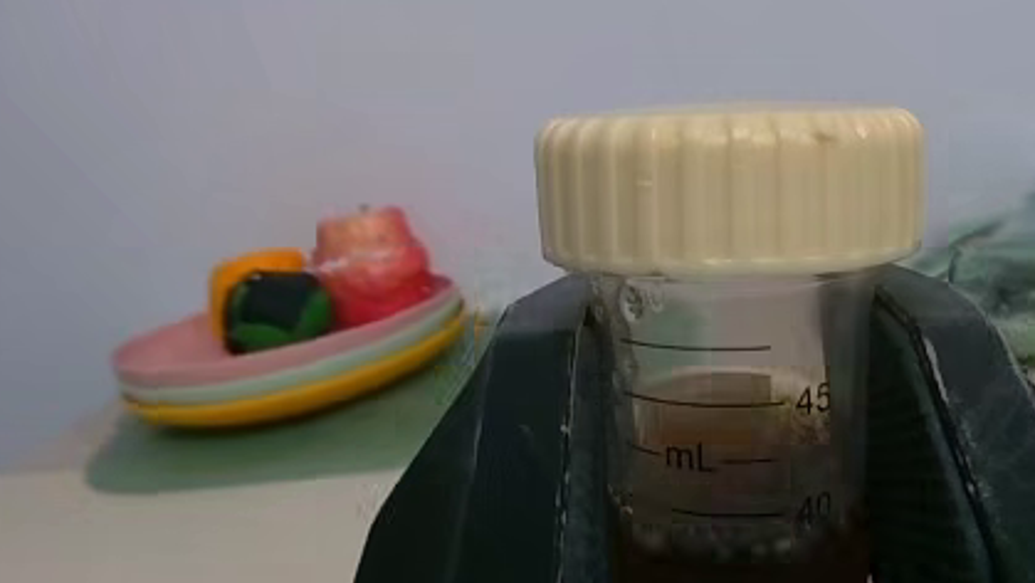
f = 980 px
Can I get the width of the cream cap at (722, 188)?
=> Around 0.5 in across.
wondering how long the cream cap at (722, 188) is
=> My estimate is 1.3 in.
